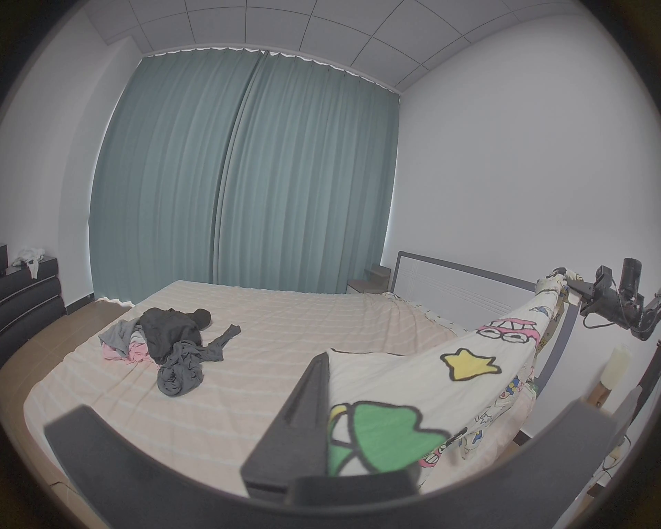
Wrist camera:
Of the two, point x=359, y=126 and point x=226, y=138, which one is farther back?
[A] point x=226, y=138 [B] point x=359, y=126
B

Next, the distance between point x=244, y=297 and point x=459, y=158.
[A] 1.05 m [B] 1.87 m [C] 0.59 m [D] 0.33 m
B

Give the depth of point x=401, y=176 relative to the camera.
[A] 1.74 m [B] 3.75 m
A

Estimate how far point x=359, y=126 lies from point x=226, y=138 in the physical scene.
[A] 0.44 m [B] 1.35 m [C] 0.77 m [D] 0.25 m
B

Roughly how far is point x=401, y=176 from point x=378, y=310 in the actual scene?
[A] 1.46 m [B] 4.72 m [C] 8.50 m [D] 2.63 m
A

